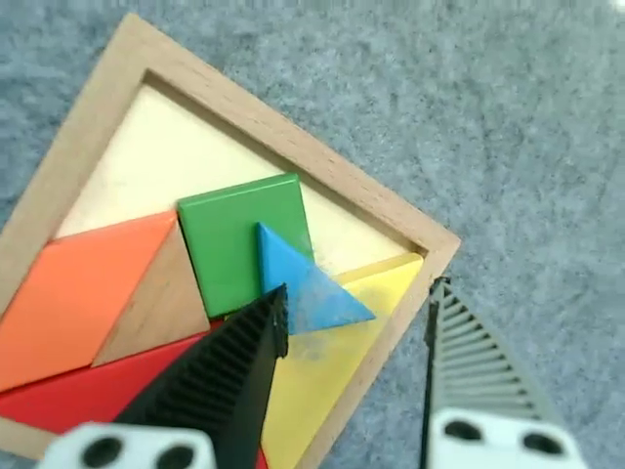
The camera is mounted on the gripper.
How far off is the blue triangle at (308, 287) from whoever took this picture? A rough figure will do.
around 13 cm
How far off is the square wooden tray at (108, 88) from whoever took this picture? A rough figure will do.
around 11 cm
How far off is the orange parallelogram at (79, 294) from whoever took this picture? A rough figure will do.
around 12 cm
